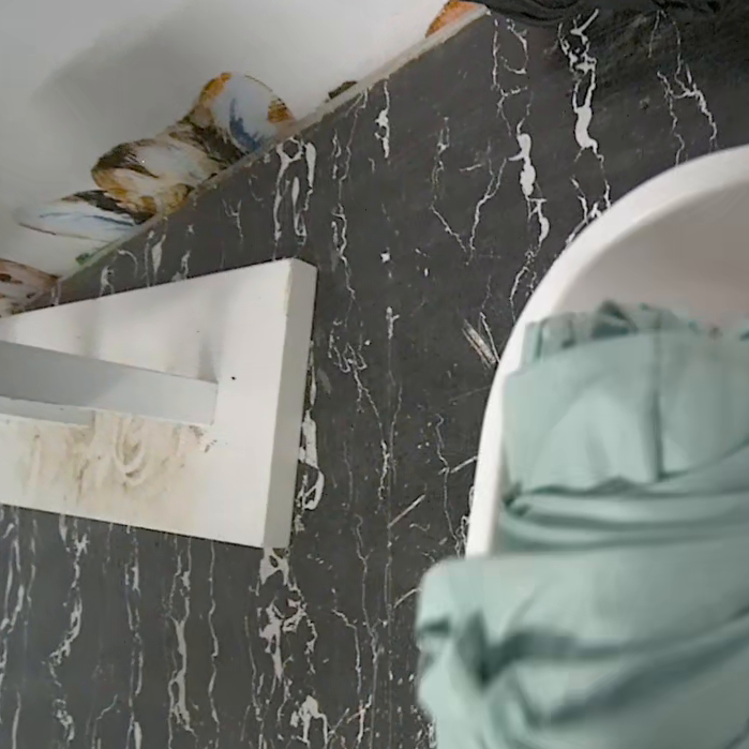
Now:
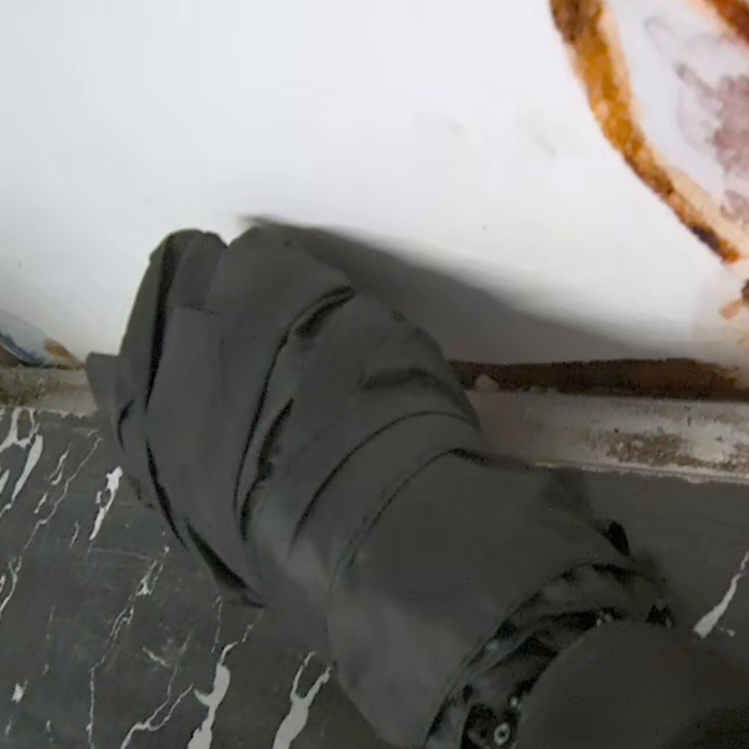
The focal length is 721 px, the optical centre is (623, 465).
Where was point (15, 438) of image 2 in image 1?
[289, 159]
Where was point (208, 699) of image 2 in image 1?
[520, 155]
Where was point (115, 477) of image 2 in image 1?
[382, 116]
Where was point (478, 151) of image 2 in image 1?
out of view
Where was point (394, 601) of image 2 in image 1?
out of view
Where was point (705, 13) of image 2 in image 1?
out of view
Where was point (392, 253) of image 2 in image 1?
out of view
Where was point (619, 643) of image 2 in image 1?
out of view
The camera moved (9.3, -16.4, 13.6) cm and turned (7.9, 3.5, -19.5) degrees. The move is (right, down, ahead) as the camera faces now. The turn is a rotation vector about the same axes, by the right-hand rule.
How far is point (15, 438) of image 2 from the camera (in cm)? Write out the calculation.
In image 1: (289, 159)
Lens distortion: small, but non-square pixels can throw off triangulation
Depth by eye ≈ 31.0 cm
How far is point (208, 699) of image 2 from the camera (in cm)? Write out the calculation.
In image 1: (520, 155)
Lens distortion: small, but non-square pixels can throw off triangulation
Depth by eye ≈ 21.1 cm
